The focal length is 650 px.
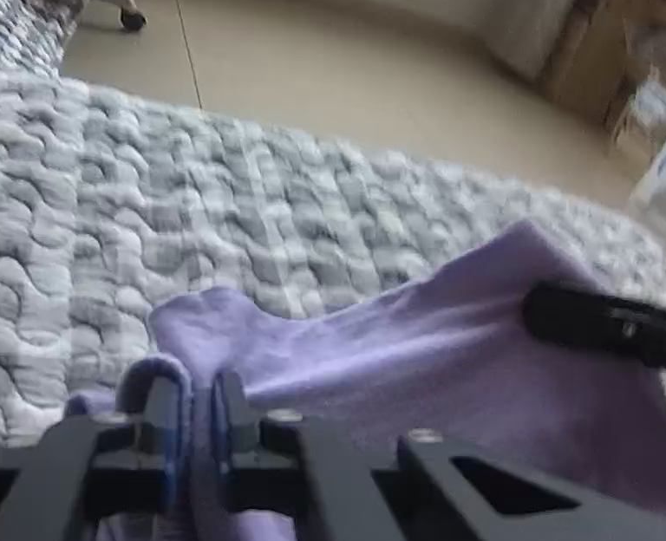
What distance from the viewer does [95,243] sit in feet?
0.814

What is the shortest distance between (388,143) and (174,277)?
1334 millimetres

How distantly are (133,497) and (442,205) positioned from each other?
31.8 centimetres

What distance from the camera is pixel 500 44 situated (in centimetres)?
239.6

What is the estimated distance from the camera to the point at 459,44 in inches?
98.35

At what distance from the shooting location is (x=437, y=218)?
14.59 inches

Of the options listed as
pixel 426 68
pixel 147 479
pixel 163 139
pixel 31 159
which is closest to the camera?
pixel 147 479

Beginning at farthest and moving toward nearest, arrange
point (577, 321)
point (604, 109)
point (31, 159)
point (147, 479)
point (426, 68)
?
point (604, 109) > point (426, 68) > point (31, 159) > point (577, 321) > point (147, 479)

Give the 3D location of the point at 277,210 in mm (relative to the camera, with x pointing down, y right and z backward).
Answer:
(-29, -27, -316)

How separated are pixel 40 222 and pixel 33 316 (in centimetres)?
5.2

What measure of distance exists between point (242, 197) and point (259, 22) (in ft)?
5.751

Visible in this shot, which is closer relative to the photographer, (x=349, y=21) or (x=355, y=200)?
(x=355, y=200)

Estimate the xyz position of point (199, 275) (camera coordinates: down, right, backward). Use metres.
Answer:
(0.002, -0.054, -0.259)

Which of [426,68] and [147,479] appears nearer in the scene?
[147,479]

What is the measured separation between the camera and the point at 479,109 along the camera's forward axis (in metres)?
1.997

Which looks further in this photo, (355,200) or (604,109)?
(604,109)

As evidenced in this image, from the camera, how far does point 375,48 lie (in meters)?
2.104

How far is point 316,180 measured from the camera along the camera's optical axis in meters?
0.352

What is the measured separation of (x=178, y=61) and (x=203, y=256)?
1338 mm

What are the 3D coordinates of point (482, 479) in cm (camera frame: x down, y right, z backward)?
(3.1, 2.4, -9.4)

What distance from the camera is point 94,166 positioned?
282mm

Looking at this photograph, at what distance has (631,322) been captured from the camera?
19.0cm

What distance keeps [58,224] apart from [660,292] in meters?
0.389
